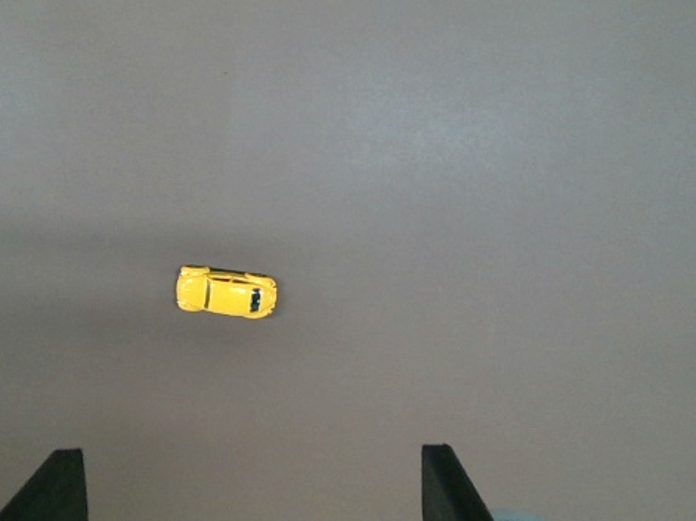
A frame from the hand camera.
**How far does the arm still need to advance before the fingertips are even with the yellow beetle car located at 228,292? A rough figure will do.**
around 41 cm

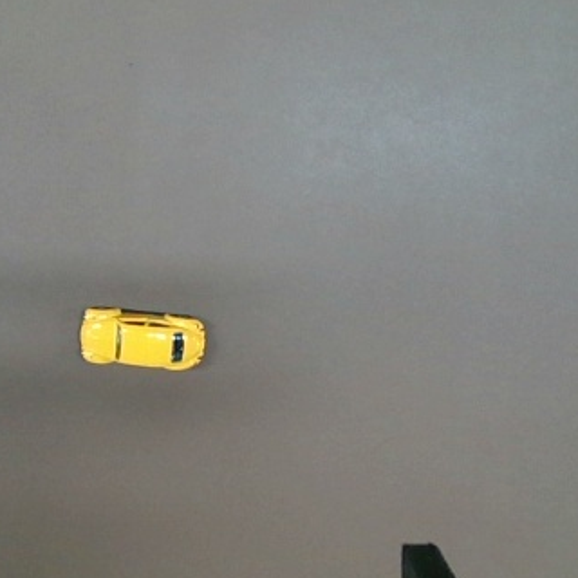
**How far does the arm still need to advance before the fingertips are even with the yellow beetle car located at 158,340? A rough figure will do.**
around 41 cm

